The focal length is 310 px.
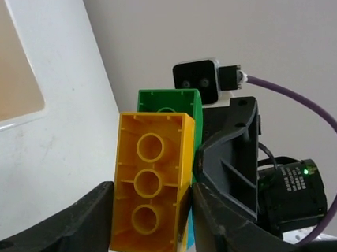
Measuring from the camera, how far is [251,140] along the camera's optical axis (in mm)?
232

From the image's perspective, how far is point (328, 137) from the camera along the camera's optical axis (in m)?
0.684

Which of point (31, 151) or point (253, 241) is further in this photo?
point (31, 151)

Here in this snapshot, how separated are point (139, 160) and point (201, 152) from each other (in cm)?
3.6

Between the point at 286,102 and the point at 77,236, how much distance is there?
67.6cm

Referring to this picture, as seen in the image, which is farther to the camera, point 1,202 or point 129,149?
point 1,202

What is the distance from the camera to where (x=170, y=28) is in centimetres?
72.0

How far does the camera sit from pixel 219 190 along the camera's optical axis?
175mm

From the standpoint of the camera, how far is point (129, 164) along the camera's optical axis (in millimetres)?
139

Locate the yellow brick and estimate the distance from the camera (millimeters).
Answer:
(150, 186), 134 millimeters

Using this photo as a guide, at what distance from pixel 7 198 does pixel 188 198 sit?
27.1 centimetres

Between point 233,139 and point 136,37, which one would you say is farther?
point 136,37

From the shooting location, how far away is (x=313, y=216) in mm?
276

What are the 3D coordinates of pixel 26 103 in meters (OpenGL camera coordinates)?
(-0.133, 0.021, -0.290)

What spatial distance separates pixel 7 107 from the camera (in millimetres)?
292

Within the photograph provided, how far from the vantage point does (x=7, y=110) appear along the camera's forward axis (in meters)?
0.292

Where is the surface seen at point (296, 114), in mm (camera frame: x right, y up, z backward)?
(287, 25, -691)

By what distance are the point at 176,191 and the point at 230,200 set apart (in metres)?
0.066
